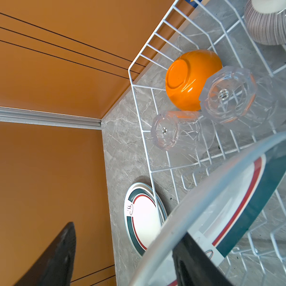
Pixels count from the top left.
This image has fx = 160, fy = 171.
Prompt: To aim at the orange bowl at <187, 79>, where should the TCP go, across and up or down (inches)?
Response: 4.8 right / 1.8 up

Prompt: Measure the sideways offset of the ribbed bowl at <270, 22> from the jaws. Answer in inches.
Response: 7.7 right

Prompt: At what distance from the camera does the orange bowl at <187, 79> appear (inches)? Number only.
Response: 11.7

